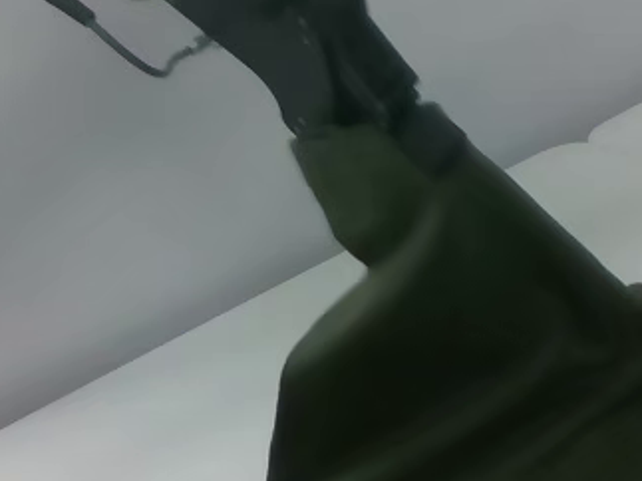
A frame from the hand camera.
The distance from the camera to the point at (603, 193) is 0.795 m.
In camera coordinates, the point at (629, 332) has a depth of 0.560 m.
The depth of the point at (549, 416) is 0.542 m.
